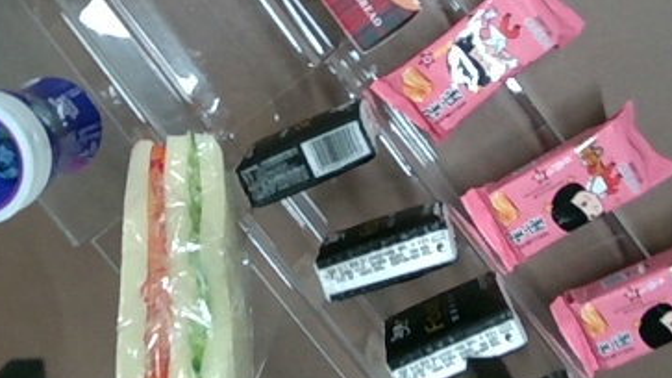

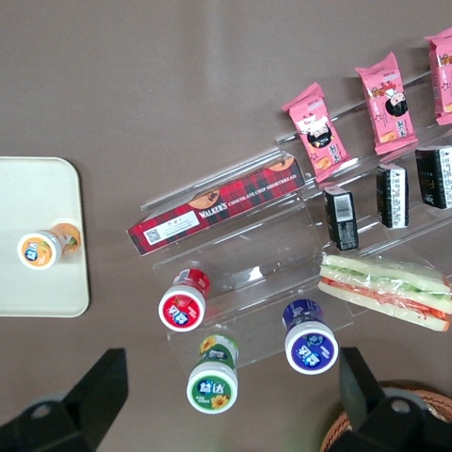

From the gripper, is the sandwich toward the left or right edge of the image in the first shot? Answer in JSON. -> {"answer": "left"}
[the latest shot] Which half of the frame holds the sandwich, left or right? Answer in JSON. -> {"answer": "right"}
